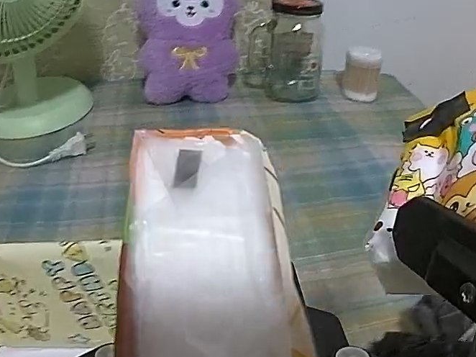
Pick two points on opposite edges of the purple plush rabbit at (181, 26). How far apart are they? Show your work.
Real size: about 12.9 cm
Opposite edges: (141, 28), (232, 25)
Apparent size = sqrt((232 - 141)^2 + (28 - 25)^2) = 91 px
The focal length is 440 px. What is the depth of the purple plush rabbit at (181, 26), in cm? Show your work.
Distance from the camera = focal length * real size / apparent size = 440 * 12.9 / 91 = 62.4 cm
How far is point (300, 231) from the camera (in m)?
0.39
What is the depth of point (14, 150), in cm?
51.0
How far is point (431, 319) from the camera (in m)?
0.25
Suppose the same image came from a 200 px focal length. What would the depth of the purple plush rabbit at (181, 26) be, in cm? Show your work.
Distance from the camera = focal length * real size / apparent size = 200 * 12.9 / 91 = 28.4 cm
